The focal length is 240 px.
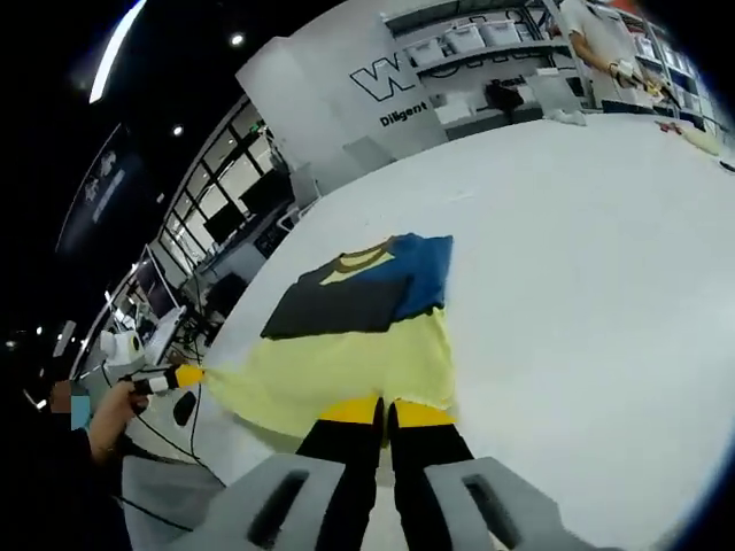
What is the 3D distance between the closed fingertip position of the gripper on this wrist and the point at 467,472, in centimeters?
7.7

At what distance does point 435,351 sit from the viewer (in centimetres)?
23.5

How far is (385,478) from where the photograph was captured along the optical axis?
0.522 feet

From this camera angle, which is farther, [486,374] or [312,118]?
[312,118]

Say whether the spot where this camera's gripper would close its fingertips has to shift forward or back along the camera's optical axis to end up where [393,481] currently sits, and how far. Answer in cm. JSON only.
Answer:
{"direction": "forward", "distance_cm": 2.6}

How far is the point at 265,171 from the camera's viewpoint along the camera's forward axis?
313.8 centimetres

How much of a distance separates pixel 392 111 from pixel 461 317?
2.618 meters

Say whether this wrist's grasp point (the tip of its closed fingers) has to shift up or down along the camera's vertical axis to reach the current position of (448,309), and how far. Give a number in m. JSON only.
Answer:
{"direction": "up", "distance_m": 0.031}

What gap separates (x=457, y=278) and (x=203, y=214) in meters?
5.353

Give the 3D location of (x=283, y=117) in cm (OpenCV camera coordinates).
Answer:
(-107.5, -187.3, 201.2)

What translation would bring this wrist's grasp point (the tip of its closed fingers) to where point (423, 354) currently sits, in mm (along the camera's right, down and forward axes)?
(32, 13, 113)

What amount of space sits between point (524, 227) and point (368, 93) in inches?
101.38

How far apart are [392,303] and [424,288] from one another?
0.047m

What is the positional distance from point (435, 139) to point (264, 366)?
262.8 cm

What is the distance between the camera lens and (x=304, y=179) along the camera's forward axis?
2.002 metres

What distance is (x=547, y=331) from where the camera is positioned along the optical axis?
0.610 ft

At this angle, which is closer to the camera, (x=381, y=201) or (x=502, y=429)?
(x=502, y=429)

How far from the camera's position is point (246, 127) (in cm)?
263.5

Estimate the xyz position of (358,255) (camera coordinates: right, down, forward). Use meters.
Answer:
(-0.043, -0.063, 0.468)

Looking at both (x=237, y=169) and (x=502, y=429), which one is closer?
(x=502, y=429)

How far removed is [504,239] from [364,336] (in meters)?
0.233

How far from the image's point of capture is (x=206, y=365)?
500 mm

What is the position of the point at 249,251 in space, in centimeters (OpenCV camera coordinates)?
(-126.1, -34.7, 206.8)

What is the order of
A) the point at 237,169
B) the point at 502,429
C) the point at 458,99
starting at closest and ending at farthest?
1. the point at 502,429
2. the point at 458,99
3. the point at 237,169

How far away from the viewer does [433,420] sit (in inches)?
3.34

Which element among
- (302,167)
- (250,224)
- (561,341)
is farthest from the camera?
(250,224)

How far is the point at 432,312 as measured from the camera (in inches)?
10.65
